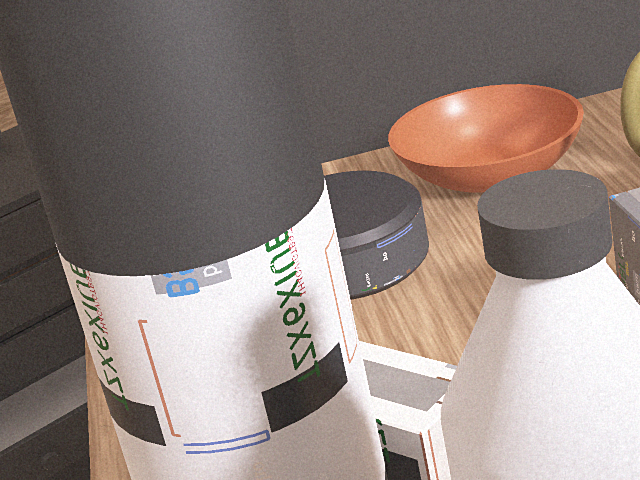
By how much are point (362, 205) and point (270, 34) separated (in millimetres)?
303

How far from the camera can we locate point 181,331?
0.398m

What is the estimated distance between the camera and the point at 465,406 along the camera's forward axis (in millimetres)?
325

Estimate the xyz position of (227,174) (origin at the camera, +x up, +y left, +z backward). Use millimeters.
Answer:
(19, 26, -379)

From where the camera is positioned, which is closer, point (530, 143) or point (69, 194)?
point (69, 194)

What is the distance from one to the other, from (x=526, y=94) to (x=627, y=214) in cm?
26.6

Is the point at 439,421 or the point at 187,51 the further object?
the point at 439,421

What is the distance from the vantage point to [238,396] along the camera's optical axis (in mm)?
409

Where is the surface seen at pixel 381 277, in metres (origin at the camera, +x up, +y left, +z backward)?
(-0.019, -0.030, -0.660)

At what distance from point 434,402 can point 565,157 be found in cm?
28.8

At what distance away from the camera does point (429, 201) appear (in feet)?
2.447

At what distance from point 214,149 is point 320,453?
0.113 meters

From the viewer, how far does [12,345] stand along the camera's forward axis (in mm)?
2026

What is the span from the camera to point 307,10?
0.979 meters

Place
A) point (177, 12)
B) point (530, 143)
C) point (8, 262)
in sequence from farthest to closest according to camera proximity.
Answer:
point (8, 262) > point (530, 143) > point (177, 12)

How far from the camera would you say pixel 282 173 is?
0.392m

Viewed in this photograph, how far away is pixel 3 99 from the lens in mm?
2762
